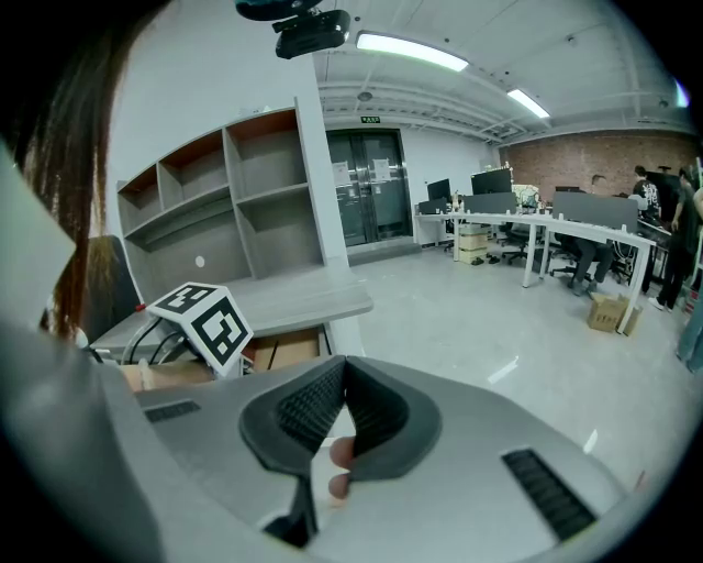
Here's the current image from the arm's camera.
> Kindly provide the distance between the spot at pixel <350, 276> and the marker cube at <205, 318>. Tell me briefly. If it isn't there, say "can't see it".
0.326 meters or so.
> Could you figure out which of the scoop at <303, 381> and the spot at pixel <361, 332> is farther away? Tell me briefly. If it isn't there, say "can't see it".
can't see it
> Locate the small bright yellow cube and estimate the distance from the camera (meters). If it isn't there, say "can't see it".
can't see it
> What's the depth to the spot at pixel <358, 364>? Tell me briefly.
The camera is 0.094 meters from the spot at pixel <358, 364>.
